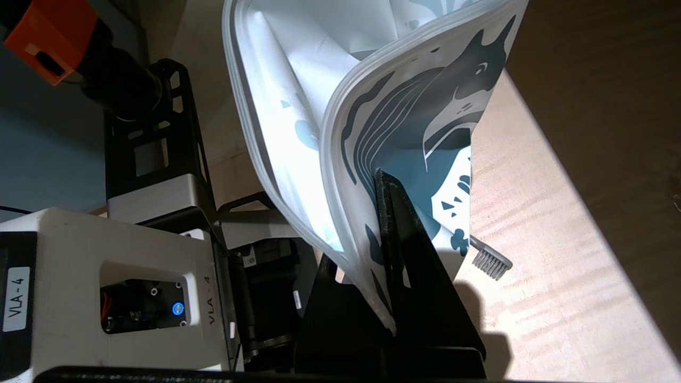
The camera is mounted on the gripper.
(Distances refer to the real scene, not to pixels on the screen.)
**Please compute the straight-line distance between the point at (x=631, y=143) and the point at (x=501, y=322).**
16.6 cm

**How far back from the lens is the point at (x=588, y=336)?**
22.4 cm

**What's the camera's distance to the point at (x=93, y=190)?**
117.0 cm

